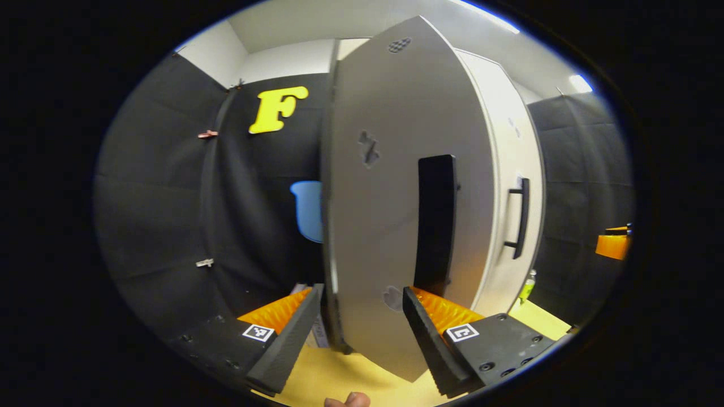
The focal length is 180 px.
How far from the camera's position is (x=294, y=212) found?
78.9 cm

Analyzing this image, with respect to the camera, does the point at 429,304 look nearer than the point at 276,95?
Yes

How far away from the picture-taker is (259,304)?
74.2cm

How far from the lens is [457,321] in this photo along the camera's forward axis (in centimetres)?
7.5

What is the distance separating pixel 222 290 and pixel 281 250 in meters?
0.46

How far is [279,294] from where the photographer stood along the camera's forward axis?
783 mm

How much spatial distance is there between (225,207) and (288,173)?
0.38 meters

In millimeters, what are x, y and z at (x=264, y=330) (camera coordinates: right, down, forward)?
(-50, 73, 61)

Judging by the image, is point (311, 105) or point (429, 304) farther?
point (311, 105)

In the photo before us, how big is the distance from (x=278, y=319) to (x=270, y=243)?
2.627 ft

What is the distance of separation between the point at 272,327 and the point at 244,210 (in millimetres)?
839

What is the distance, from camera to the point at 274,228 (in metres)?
0.77

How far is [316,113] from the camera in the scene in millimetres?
770

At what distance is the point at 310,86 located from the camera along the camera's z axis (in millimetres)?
751

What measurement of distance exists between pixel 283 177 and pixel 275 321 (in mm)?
794

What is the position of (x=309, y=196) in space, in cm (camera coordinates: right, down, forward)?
(-24.0, -5.1, 79.4)

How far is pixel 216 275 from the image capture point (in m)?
0.64

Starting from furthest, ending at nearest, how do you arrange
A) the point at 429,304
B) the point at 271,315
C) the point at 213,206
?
the point at 213,206 > the point at 429,304 > the point at 271,315

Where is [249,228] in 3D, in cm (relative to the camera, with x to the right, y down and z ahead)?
(-54.2, 11.9, 74.2)

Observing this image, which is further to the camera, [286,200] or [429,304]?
[286,200]

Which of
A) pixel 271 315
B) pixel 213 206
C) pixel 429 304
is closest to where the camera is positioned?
pixel 271 315

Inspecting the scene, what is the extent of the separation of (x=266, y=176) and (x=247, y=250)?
422mm

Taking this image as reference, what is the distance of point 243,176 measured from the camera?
2.382 ft
